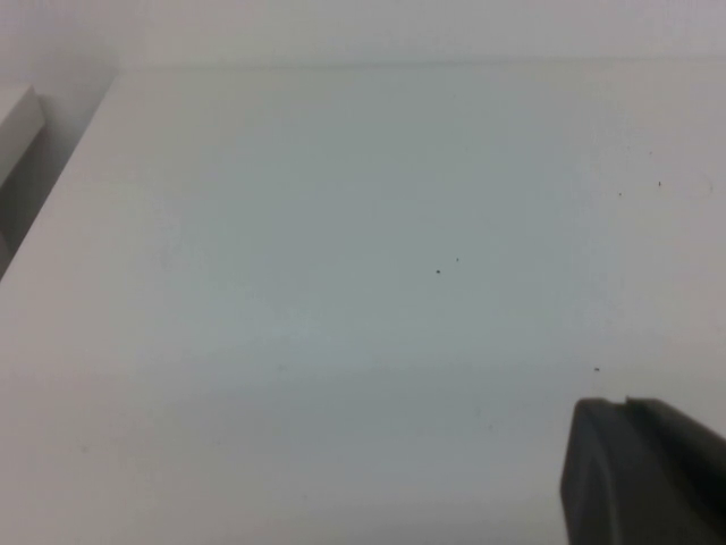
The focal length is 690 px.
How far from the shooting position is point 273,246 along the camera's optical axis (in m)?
0.41

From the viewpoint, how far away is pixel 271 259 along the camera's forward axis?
0.41 m

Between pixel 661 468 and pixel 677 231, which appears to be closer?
pixel 661 468

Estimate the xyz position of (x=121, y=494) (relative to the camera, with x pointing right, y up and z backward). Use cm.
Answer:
(-10.1, -8.9, -28.8)

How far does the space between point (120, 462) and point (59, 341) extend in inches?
3.67

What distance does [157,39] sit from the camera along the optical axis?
0.60 m

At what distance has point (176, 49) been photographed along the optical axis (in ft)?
1.99

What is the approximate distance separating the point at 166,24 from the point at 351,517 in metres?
0.48

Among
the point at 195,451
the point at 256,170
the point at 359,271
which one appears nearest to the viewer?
the point at 195,451

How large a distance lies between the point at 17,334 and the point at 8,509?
110mm

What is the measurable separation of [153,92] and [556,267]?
386 mm

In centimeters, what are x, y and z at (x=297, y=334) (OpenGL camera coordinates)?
(-3.5, -2.8, -35.5)

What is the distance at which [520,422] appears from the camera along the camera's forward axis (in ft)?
1.00

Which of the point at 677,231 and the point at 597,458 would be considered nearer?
the point at 597,458

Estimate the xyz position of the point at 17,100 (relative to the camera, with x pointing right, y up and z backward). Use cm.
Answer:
(-29.6, 15.2, -59.2)

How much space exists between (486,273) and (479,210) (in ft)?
0.20

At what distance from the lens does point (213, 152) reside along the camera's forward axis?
1.664ft

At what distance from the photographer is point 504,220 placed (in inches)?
16.62

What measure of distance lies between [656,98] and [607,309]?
10.00 inches

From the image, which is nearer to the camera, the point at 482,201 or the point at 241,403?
the point at 241,403

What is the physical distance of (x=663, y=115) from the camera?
512mm

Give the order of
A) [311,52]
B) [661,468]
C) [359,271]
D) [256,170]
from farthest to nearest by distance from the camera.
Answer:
[311,52] → [256,170] → [359,271] → [661,468]

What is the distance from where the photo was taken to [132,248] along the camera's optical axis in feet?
1.38
